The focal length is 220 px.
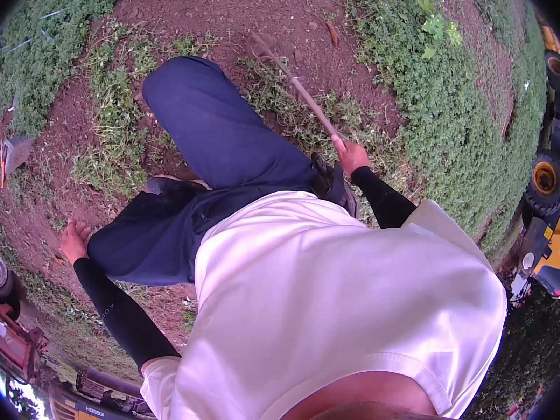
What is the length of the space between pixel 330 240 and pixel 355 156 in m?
0.35

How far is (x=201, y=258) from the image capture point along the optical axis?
1.099 ft

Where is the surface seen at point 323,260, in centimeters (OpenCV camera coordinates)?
(4.6, 5.4, 22.1)

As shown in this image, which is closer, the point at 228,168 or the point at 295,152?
the point at 228,168

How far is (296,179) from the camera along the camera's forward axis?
41.8 centimetres

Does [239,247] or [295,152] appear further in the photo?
[295,152]

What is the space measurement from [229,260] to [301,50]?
72.0cm

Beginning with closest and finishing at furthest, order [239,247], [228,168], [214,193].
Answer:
1. [239,247]
2. [228,168]
3. [214,193]

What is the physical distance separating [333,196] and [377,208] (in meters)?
0.15

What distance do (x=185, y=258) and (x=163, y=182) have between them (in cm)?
38.6

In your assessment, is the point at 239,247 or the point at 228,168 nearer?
the point at 239,247

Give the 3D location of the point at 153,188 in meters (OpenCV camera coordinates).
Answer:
(-0.478, -0.082, 0.713)

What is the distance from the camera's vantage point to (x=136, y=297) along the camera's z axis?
1007 millimetres

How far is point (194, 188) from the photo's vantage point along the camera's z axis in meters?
0.66

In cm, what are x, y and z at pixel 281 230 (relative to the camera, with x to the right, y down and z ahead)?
(0.2, 2.8, 29.1)

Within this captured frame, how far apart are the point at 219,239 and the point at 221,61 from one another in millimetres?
601

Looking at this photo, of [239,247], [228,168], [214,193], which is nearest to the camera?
[239,247]

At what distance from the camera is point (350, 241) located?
23.0 cm

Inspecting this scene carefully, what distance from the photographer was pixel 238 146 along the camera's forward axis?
0.34 meters

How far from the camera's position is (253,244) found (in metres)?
0.29

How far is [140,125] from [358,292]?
0.79 meters

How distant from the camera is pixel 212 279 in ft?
0.97

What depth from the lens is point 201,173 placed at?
38.7 centimetres
